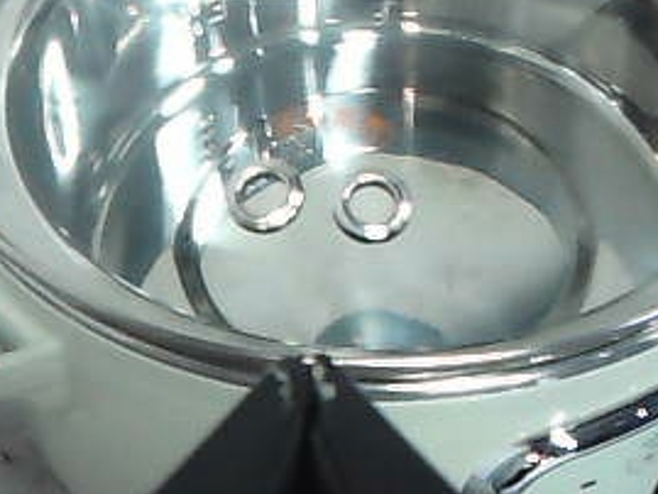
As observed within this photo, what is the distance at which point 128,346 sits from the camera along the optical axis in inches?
9.28

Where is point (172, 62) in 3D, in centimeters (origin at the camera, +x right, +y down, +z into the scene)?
(-4.9, -5.8, 34.3)

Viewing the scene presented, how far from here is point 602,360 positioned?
0.224 metres

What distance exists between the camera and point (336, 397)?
118mm

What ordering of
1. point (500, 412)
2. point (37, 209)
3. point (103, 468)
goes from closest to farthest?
1. point (500, 412)
2. point (37, 209)
3. point (103, 468)

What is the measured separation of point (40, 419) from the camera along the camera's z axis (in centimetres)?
29.3

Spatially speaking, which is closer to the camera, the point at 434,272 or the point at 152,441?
the point at 152,441

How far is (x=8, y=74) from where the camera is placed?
0.301 m

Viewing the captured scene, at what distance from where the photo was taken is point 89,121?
0.319 meters

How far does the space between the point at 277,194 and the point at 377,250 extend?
0.119ft

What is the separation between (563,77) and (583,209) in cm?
4.1

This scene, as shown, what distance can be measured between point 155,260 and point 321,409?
215mm

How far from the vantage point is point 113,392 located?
0.824 feet

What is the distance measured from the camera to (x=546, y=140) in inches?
13.38

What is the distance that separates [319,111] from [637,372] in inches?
5.91

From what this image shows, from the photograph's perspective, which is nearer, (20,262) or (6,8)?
(20,262)

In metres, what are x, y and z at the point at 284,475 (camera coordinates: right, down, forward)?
(-0.004, 0.021, 0.106)
